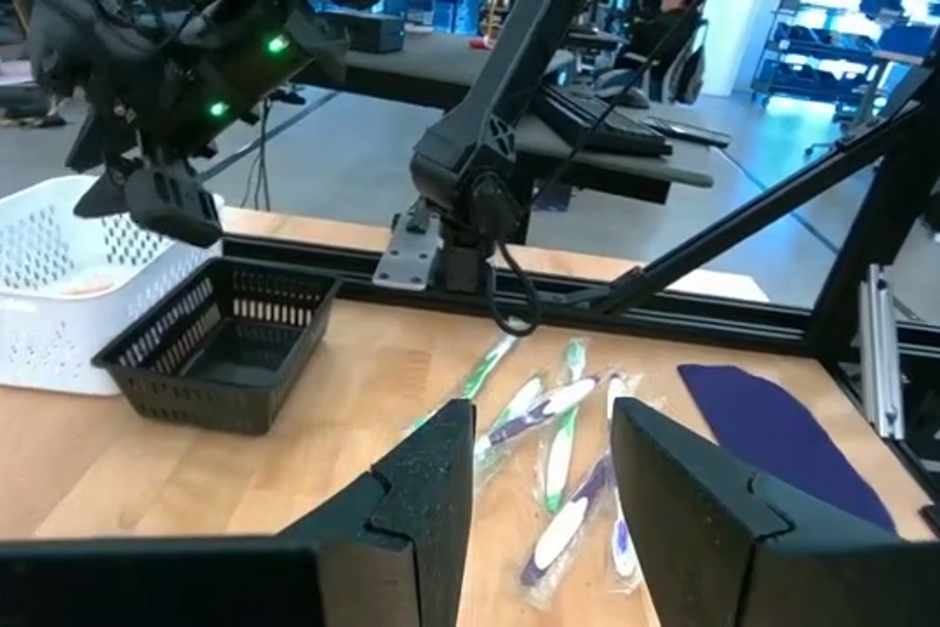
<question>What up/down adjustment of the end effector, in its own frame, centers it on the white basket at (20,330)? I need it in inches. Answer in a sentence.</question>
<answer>The TCP, moving up or down in the gripper's frame to center on the white basket at (20,330), needs to go 2.7 inches down.</answer>
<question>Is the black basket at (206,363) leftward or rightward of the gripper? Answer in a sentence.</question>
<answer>Relative to my fingers, the black basket at (206,363) is on my left.</answer>
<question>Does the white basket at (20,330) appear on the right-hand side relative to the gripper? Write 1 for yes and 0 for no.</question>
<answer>0</answer>
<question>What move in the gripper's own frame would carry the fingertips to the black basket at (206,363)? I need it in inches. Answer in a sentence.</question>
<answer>Measured from the fingertips in gripper coordinates, the black basket at (206,363) lies 8.9 inches left, 4.8 inches down and 11.5 inches forward.</answer>
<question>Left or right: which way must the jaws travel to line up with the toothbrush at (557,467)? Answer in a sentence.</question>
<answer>The lateral correction needed for the toothbrush at (557,467) is to the right.</answer>
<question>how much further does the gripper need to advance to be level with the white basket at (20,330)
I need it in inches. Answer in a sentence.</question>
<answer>In the pointing direction, the distance still to close between the jaws and the white basket at (20,330) is 8.8 inches.</answer>
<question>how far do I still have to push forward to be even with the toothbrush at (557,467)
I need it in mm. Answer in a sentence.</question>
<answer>Projected onto the approach axis, the distance from the fingertips to the toothbrush at (557,467) comes to 222 millimeters.</answer>
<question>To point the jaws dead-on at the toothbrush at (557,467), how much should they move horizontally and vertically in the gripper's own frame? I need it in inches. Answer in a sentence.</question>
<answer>Aligning the claw with the toothbrush at (557,467) in the gripper's own frame takes 1.4 inches right and 6.5 inches down.</answer>
